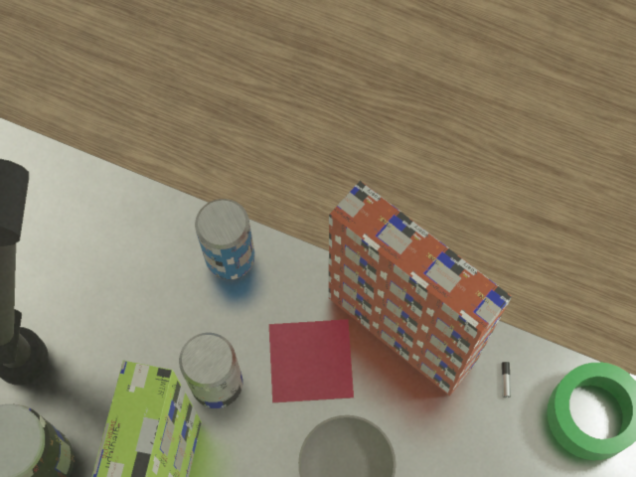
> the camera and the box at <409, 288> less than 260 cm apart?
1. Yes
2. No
1. Yes
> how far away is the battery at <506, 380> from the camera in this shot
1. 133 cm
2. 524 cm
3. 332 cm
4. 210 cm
1. 133 cm
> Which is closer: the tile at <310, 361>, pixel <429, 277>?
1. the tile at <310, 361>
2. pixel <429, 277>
2. pixel <429, 277>
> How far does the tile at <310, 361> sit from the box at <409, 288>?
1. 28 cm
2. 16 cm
1. 28 cm
